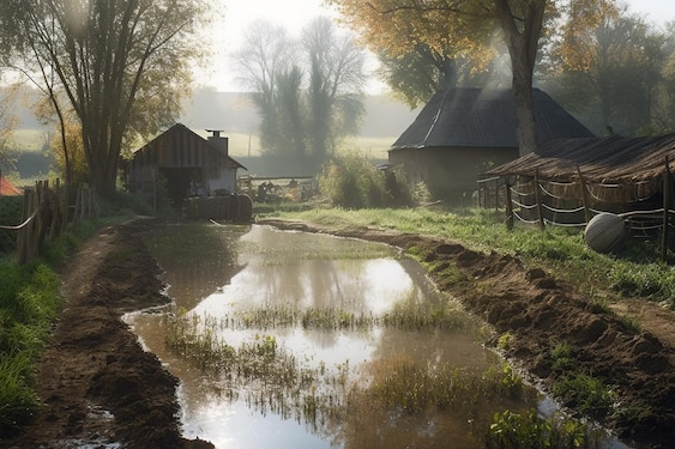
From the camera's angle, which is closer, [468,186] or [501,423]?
[501,423]

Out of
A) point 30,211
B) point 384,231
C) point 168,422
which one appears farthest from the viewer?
point 384,231

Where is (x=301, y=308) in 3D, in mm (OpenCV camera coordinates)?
(-630, 1469, 13075)

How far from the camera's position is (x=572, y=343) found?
31.4 feet

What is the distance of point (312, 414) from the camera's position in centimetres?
752

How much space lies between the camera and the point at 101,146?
110 ft

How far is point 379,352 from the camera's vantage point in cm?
1013

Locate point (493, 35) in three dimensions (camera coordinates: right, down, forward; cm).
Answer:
(771, -937, 3701)

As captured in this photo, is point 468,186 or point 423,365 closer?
point 423,365

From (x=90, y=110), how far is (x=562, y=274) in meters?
25.2

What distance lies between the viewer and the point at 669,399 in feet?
24.4

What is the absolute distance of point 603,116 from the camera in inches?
2347

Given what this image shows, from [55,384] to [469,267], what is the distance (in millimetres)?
10272

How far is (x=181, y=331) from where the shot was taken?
11.0m

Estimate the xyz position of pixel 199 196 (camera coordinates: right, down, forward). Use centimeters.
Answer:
(-685, -137, 3695)

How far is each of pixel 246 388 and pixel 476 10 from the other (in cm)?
2206

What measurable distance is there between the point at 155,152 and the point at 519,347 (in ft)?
107

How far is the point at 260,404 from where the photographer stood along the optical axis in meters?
7.86

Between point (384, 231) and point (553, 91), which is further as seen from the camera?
point (553, 91)

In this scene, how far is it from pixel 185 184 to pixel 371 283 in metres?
27.3

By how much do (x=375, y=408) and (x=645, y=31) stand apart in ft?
222

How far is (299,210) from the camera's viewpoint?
40.9 m

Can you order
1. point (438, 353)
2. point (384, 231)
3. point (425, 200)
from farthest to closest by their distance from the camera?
point (425, 200)
point (384, 231)
point (438, 353)
